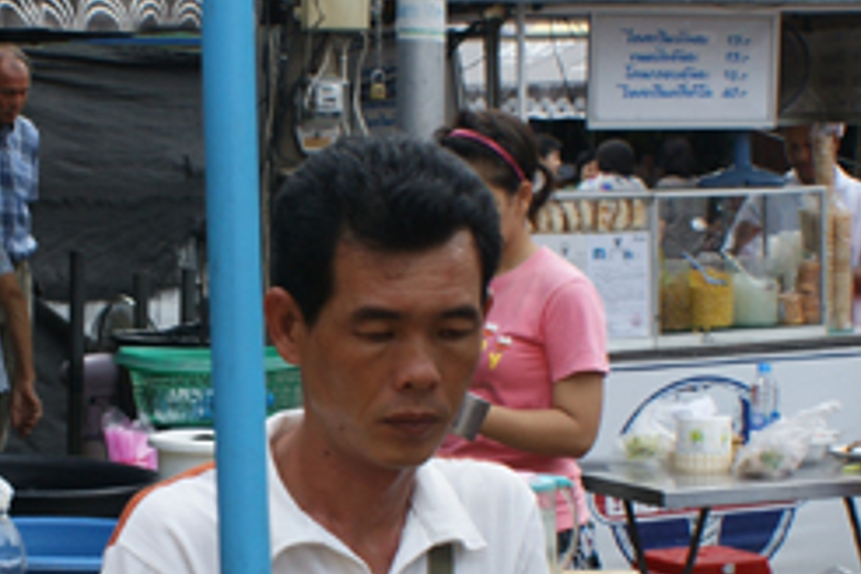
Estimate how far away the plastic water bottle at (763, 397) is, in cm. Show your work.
Edges: (763, 359), (761, 430)
Actual size ≈ 31.3 cm
Apparent size = √((763 - 761)² + (430 - 359)²) = 71 px
Focal length ≈ 1870 px
Depth = focal length × actual size / apparent size = 1870 × 31.3 / 71 = 824.4 cm
